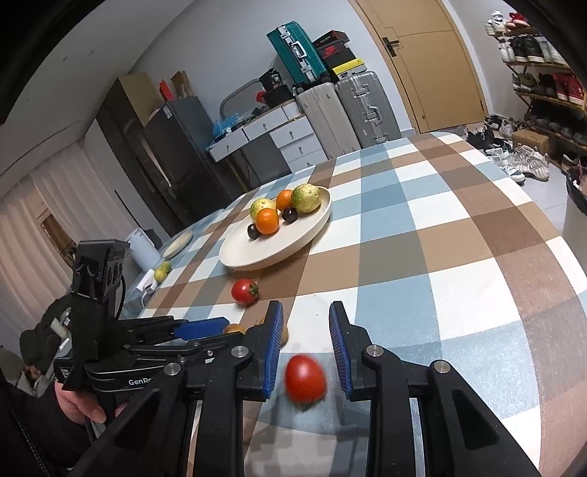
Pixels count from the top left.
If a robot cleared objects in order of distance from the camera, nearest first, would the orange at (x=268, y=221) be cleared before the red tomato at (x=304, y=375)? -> no
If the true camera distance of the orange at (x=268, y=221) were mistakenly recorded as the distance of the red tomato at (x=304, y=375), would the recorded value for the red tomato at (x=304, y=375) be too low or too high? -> too high
